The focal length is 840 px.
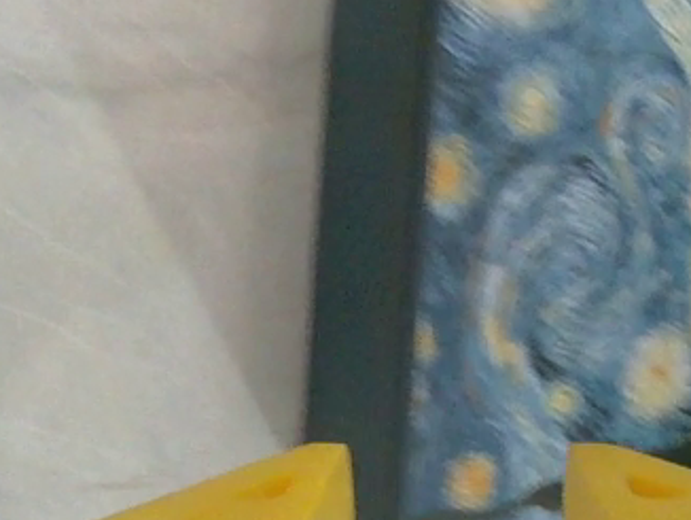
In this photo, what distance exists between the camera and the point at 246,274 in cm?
24.3

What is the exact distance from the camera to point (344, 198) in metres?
0.222

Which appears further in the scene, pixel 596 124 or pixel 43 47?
pixel 43 47

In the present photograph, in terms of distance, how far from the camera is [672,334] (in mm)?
201

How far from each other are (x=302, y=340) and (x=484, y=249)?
0.285 feet

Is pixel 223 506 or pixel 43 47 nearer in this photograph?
pixel 223 506

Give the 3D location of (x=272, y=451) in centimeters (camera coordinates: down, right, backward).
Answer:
(5.5, -2.0, -25.5)

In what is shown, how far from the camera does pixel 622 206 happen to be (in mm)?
190

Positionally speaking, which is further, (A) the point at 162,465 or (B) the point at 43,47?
(A) the point at 162,465

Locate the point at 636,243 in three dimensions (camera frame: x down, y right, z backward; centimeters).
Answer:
(-0.4, 7.0, -19.3)

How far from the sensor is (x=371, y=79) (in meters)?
0.201

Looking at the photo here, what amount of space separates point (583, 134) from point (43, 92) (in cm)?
13.5

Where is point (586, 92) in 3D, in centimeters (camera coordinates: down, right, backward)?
(-3.8, 5.5, -18.2)

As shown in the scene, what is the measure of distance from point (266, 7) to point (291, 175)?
0.156ft

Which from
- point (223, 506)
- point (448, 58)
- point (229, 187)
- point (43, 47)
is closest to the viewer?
point (223, 506)

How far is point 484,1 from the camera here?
17.0 cm

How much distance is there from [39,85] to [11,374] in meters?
0.074

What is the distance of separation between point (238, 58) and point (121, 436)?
4.23 inches

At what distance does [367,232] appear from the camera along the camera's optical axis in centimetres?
20.2

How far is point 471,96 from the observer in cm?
17.3

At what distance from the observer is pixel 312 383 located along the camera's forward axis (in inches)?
9.88

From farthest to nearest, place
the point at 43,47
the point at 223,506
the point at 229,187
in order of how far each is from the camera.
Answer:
the point at 229,187 > the point at 43,47 > the point at 223,506
